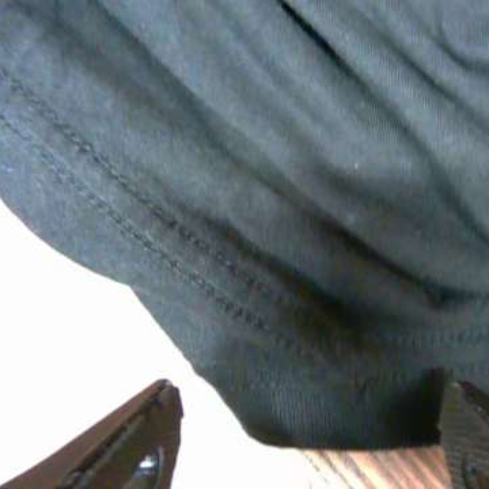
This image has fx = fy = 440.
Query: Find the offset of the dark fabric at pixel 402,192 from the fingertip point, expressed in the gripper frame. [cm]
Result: Looks like 2.3 cm to the right, 3.7 cm up and 3.2 cm forward.
